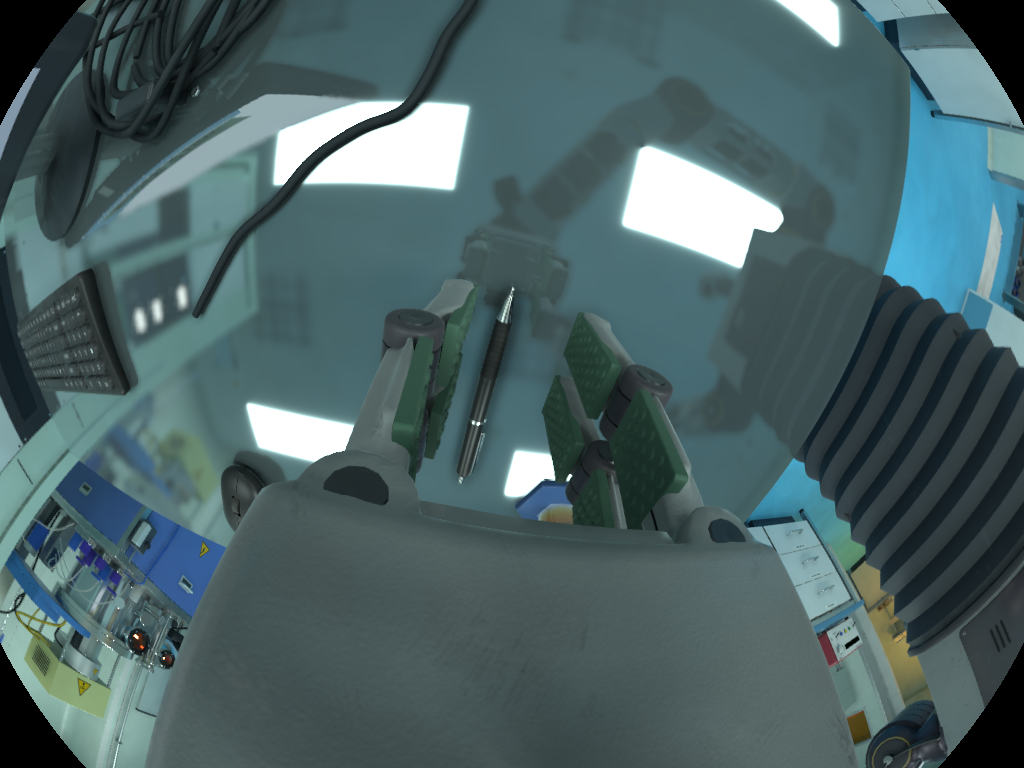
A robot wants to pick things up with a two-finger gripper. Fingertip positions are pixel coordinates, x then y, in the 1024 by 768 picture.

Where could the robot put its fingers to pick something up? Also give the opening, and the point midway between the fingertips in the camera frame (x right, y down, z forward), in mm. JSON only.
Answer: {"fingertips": [[454, 394], [508, 405]], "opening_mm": 33, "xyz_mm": [-18, 9, 204]}

